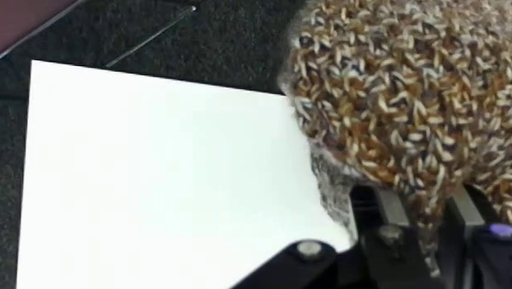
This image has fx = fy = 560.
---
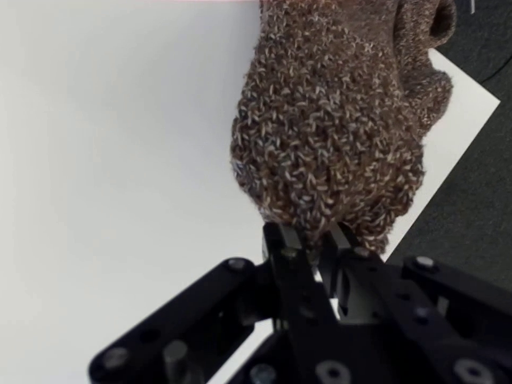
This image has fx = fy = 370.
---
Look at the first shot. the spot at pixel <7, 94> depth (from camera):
54.8 inches
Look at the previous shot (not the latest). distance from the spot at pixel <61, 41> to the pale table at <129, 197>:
34.1 inches
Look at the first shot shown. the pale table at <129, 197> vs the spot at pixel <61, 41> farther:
the spot at pixel <61, 41>
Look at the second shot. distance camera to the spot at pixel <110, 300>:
22.0 inches
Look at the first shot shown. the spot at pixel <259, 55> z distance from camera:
51.3 inches
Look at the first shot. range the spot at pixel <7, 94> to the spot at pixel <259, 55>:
23.9 inches
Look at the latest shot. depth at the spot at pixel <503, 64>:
55.3 inches
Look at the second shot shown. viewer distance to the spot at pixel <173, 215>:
21.4 inches
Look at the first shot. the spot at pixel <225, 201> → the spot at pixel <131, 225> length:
4.2 inches
